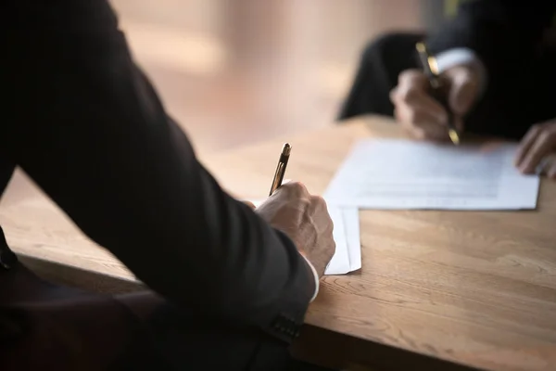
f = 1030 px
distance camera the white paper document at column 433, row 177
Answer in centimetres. 127.5
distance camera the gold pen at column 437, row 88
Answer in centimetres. 144.3
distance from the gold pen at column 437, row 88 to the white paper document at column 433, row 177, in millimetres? 212
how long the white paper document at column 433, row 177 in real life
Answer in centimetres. 25.0
